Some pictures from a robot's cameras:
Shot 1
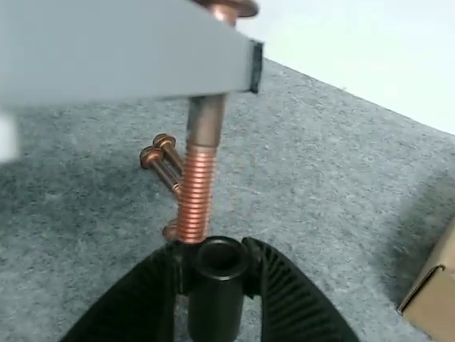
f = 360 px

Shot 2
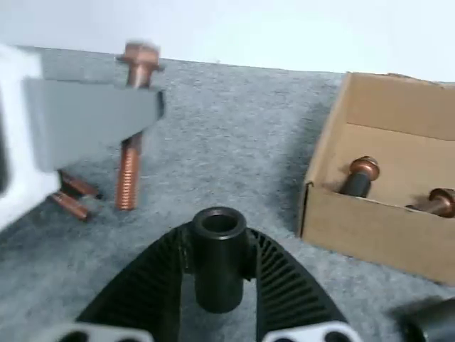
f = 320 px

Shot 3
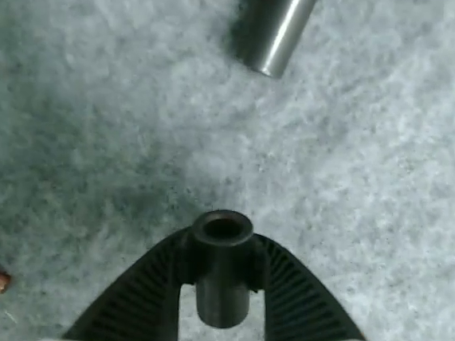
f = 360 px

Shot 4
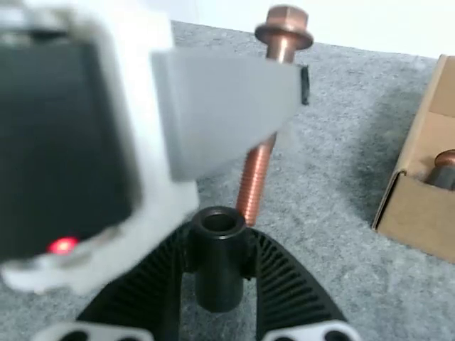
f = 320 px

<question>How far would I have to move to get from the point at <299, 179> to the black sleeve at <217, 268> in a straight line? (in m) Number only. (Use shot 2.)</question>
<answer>0.158</answer>
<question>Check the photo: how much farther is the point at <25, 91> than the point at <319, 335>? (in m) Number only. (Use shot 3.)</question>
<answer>0.068</answer>
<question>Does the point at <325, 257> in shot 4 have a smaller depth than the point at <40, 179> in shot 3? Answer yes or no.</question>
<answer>no</answer>
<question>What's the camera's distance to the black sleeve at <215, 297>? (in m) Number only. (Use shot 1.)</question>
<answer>0.106</answer>
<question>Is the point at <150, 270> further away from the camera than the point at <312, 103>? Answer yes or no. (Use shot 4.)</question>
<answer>no</answer>
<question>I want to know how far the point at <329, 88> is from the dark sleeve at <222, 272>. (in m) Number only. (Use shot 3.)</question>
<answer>0.076</answer>
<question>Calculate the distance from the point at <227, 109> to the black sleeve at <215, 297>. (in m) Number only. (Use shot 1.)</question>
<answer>0.301</answer>
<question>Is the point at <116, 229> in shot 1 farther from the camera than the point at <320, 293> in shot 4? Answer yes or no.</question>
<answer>yes</answer>
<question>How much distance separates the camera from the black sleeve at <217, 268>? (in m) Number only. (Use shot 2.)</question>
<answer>0.108</answer>
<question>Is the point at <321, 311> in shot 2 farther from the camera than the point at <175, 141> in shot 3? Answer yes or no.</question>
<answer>no</answer>
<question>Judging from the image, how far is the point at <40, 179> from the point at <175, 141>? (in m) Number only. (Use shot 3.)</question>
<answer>0.063</answer>
